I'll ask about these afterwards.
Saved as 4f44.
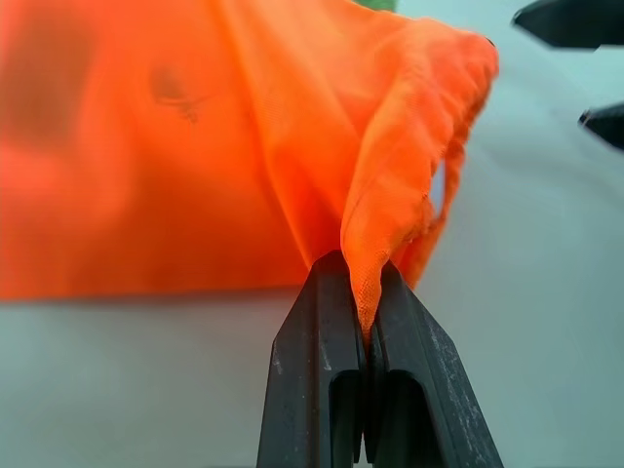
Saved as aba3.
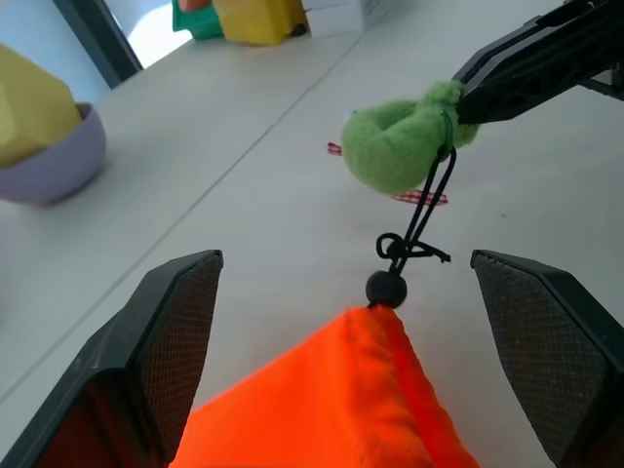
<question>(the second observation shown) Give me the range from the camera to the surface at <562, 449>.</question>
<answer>I'd say 0.067 meters.</answer>
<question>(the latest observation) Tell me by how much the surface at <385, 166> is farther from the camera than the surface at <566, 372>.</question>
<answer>Looks like 0.077 meters.</answer>
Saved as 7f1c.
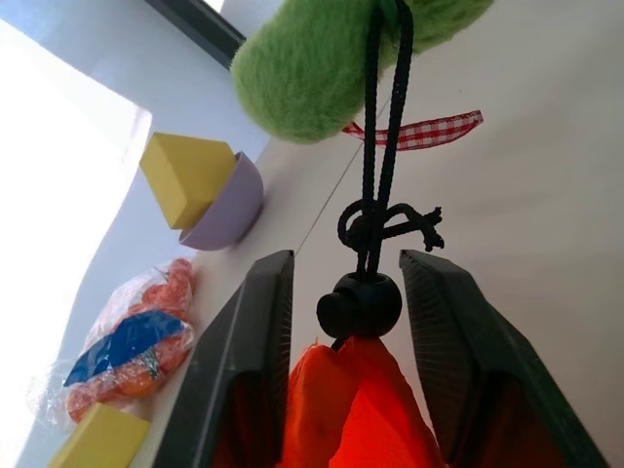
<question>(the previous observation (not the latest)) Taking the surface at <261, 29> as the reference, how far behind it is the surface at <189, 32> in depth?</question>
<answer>About 0.132 meters further away.</answer>
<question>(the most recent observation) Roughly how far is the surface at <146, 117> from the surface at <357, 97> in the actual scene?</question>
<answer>Best guess: 0.811 meters.</answer>
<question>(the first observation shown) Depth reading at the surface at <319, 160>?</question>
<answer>0.096 meters, roughly.</answer>
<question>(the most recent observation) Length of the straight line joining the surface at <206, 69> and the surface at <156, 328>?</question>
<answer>Roughly 0.651 meters.</answer>
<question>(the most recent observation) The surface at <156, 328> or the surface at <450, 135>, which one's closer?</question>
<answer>That would be the surface at <450, 135>.</answer>
